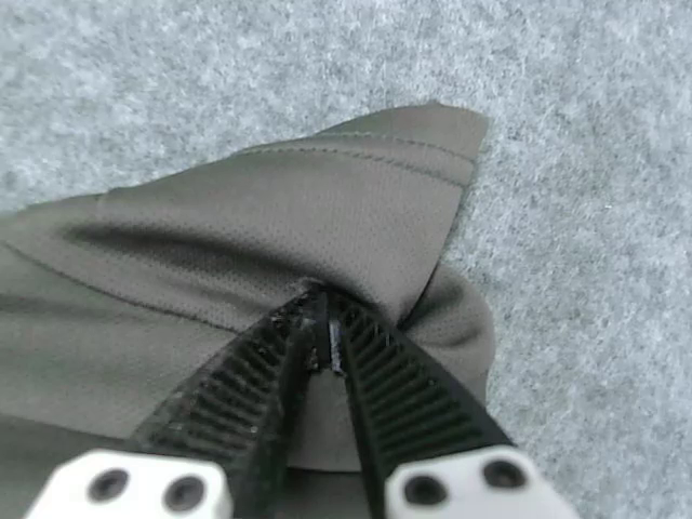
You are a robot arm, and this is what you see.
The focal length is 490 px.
Input: In three-dimensional space, how far apart are pixel (x=238, y=133) and the shirt at (x=271, y=215)? (in mm) Digits only.
Output: 25
Input: Please give distance of pixel (x=505, y=209) from pixel (x=348, y=224). (in mm) Digits only.
Output: 51
Input: Please estimate how far pixel (x=333, y=427) lies from pixel (x=132, y=504). (in mm) Digits only.
Output: 74
Input: Can you tell how far the shirt at (x=271, y=215) is from the camera? (in mm) Digits only.
Output: 123
Input: I'm wondering how far pixel (x=454, y=289) is from pixel (x=67, y=285). (in mm) Digits only.
Output: 102
Input: I'd like the distance from the camera to pixel (x=67, y=285). (in mm) Digits only.
Output: 123
Input: How far does pixel (x=238, y=133) lie from the point of view of this shot? (in mm) Digits only.
Output: 129
